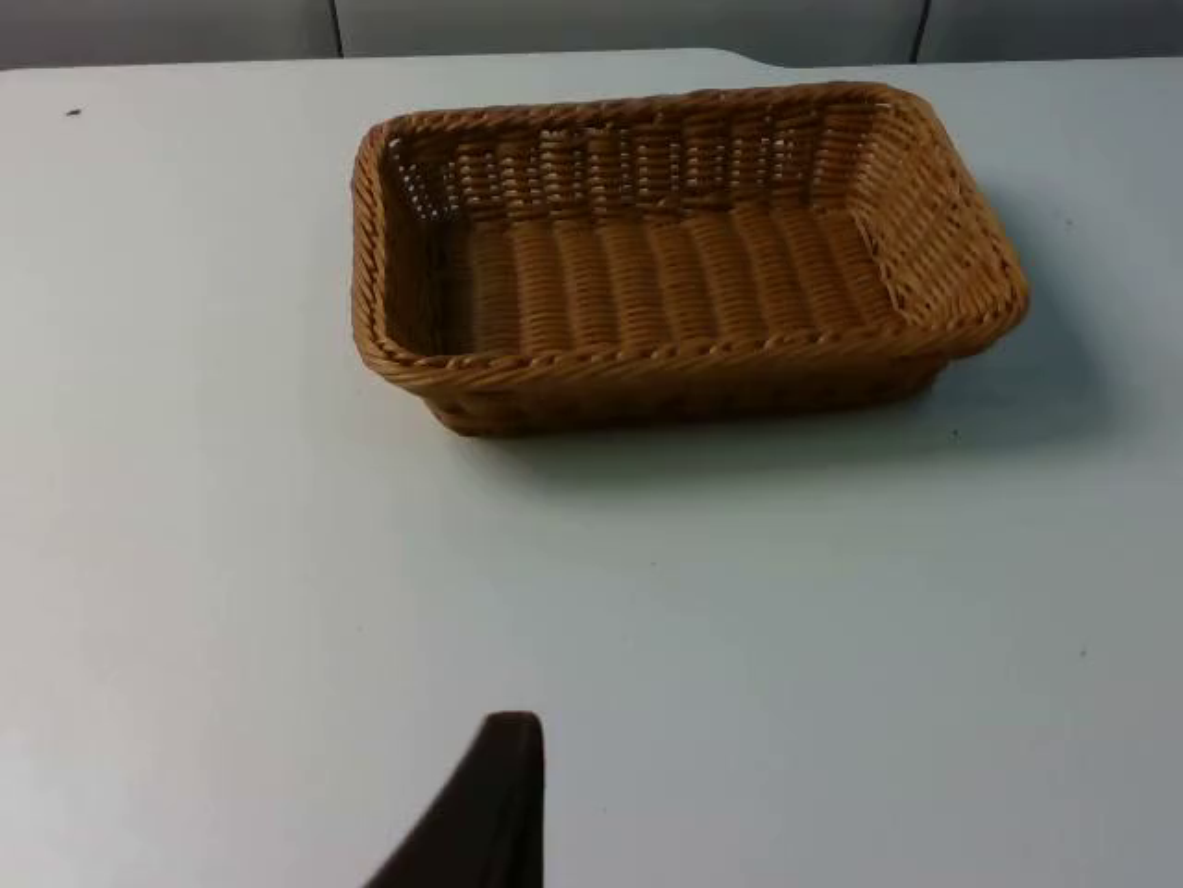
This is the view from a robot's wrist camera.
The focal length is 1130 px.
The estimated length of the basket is 29.7 cm.
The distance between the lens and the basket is 60.4 cm.
